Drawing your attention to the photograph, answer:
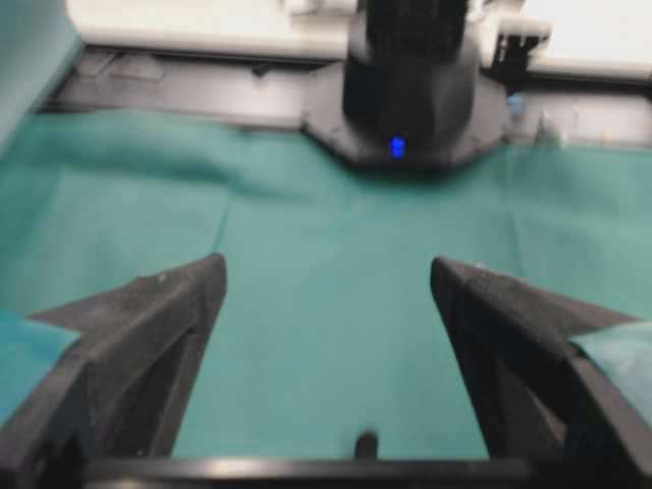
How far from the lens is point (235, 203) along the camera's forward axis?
0.544m

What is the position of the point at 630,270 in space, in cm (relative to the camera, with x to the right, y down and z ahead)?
(24.7, 2.4, 50.6)

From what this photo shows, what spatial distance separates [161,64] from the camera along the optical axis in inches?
29.42

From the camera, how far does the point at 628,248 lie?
525 millimetres

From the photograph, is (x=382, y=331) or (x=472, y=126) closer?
(x=382, y=331)

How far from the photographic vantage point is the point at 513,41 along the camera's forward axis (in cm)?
69.6

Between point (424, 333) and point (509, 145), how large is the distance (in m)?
0.260

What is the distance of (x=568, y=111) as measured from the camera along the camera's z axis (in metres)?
0.694

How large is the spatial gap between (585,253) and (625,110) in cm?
26.7

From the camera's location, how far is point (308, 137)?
606 millimetres

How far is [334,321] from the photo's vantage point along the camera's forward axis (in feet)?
1.505

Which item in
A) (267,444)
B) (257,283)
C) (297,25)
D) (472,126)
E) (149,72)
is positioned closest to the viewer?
(267,444)

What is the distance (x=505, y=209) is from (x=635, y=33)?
47.5cm

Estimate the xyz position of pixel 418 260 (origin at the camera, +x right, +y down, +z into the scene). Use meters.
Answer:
(0.080, 0.015, 0.502)

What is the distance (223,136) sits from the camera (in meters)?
0.597

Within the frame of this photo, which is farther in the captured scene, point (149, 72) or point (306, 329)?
point (149, 72)

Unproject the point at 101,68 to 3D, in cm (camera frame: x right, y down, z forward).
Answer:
(-24.3, -19.5, 73.6)

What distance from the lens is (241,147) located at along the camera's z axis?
23.25 inches

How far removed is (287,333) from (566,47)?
1.925ft

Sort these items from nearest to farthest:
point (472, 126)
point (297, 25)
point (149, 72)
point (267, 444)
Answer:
point (267, 444)
point (472, 126)
point (149, 72)
point (297, 25)

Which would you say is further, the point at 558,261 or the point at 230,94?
the point at 230,94

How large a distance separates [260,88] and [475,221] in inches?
11.58

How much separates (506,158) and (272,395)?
0.342 meters
